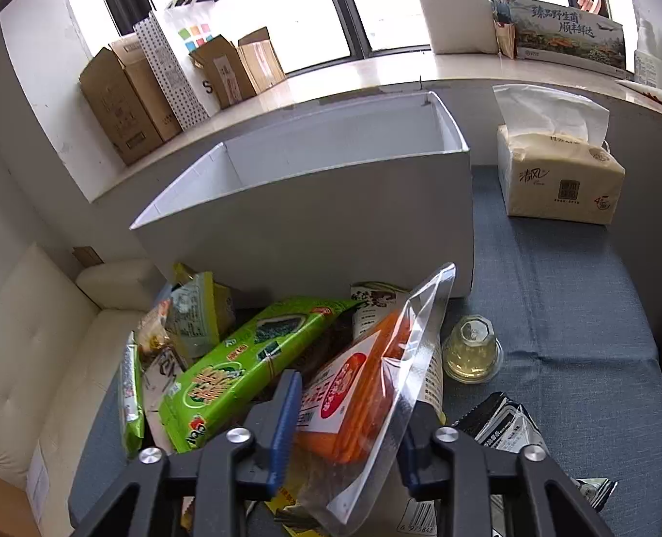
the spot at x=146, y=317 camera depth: 318 mm
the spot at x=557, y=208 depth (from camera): 242 mm
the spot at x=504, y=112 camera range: 243 mm
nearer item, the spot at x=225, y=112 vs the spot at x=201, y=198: the spot at x=201, y=198
